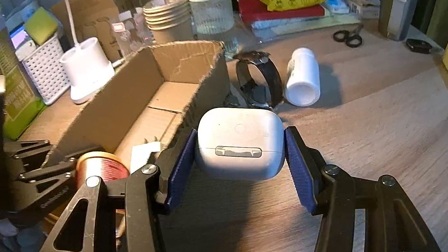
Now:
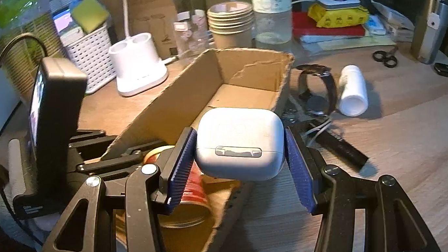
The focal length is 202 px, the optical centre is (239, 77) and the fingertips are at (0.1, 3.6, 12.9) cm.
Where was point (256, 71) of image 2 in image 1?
[192, 65]
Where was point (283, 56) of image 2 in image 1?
[215, 46]
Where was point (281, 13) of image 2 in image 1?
out of view
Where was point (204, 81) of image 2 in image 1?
[143, 81]
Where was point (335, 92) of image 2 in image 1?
[278, 80]
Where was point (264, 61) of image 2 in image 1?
[198, 53]
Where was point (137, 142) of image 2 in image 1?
[75, 149]
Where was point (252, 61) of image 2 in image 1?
[186, 55]
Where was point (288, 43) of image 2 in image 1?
[233, 31]
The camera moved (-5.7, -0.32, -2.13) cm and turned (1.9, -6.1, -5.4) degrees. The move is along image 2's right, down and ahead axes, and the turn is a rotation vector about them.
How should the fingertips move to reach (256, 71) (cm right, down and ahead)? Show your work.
In image 1: (192, 65)
Lens distortion: small
Corrected for the turn = (192, 65) rotated by (-1.9, 6.1, 5.4) degrees = (215, 69)
Parallax in x = 215 − 256 = -41 px
Pixels from centre = 215 − 239 = -24 px
Depth = (focal length × move right − pixels from centre × move ahead) ÷ parallax = (202 × (-5.7) − (-24) × (-2.13)) ÷ (-41) = (-1151.4 − 51.12) ÷ (-41) = -1202.52 ÷ (-41) = 29.3 cm
Right of the camera = (x − centre x) × depth ÷ focal length = (256 − 239) × 29.3 ÷ 202 = 2.5 cm
Down from the camera = (y − centre y) × depth ÷ focal length = (71 − 77) × 29.3 ÷ 202 = -0.9 cm
Offset = (right, down, depth) − fingertips = (2.5, -0.9, 29.3) − (0.1, 3.6, 12.9) = (2.4, -4.5, 16.4) cm
Would closing now pinch that exact spot? no
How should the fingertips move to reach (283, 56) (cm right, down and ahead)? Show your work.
In image 1: (215, 46)
Lens distortion: small
Corrected for the turn = (215, 46) rotated by (-1.9, 6.1, 5.4) degrees = (239, 52)
Parallax in x = 239 − 283 = -44 px
Pixels from centre = 239 − 239 = 0 px
Depth = (focal length × move right − pixels from centre × move ahead) ÷ parallax = (202 × (-5.7) − 0 × (-2.13)) ÷ (-44) = (-1151.4 − 0) ÷ (-44) = -1151.4 ÷ (-44) = 26.2 cm
Right of the camera = (x − centre x) × depth ÷ focal length = (283 − 239) × 26.2 ÷ 202 = 5.7 cm
Down from the camera = (y − centre y) × depth ÷ focal length = (56 − 77) × 26.2 ÷ 202 = -2.7 cm
Offset = (right, down, depth) − fingertips = (5.7, -2.7, 26.2) − (0.1, 3.6, 12.9) = (5.6, -6.3, 13.3) cm
Would closing now pinch that exact spot? no
